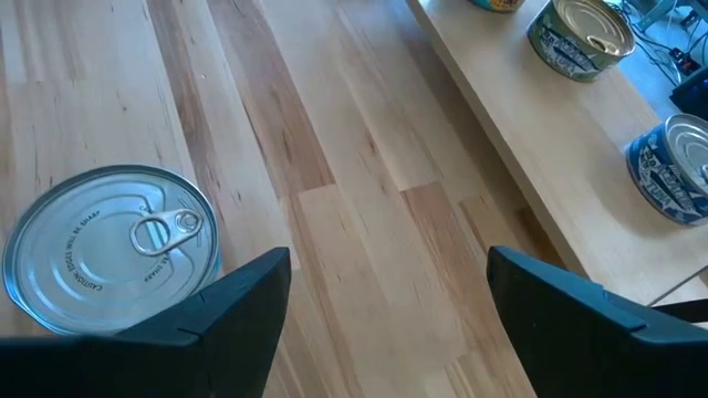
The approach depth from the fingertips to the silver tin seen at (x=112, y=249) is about 5.3 centimeters.
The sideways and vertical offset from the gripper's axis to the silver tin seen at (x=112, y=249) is 12.8 centimeters left and 2.5 centimeters down.
